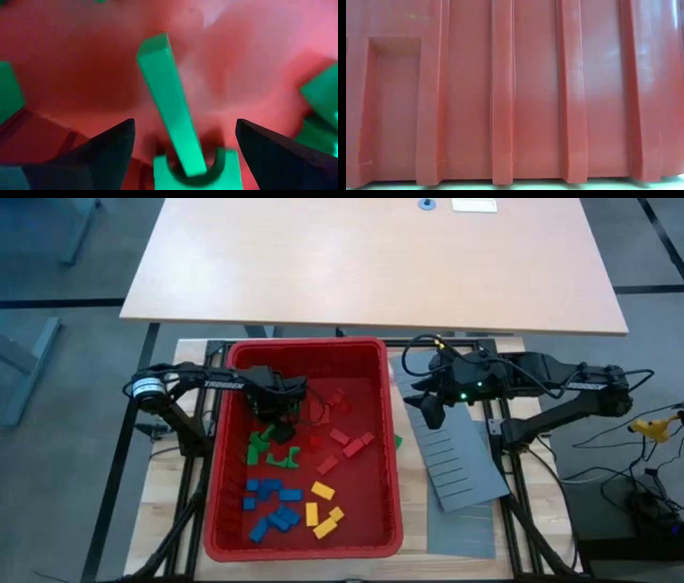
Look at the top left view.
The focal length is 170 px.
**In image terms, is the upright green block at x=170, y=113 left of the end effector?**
Yes.

